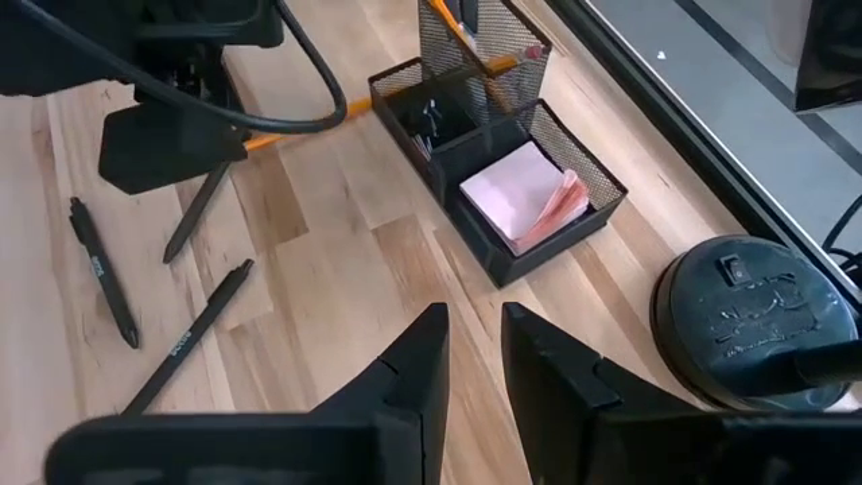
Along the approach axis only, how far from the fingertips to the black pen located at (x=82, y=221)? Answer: About 22.5 cm
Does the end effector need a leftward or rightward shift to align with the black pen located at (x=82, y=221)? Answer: Left
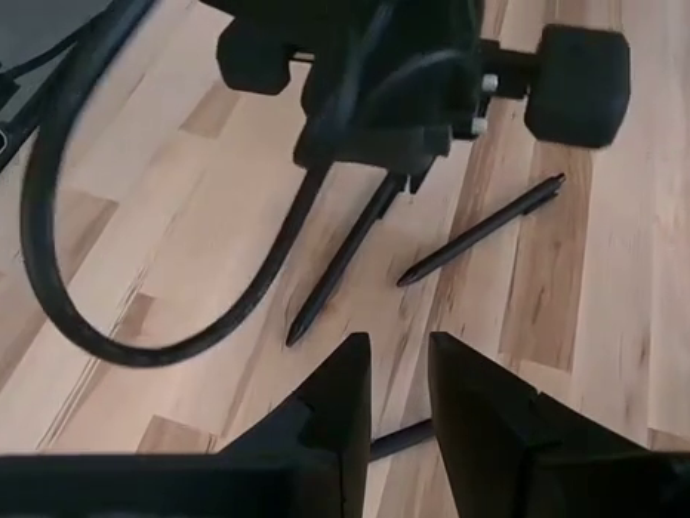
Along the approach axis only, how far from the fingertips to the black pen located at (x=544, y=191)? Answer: About 22.6 cm
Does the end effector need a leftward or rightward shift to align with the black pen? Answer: Right
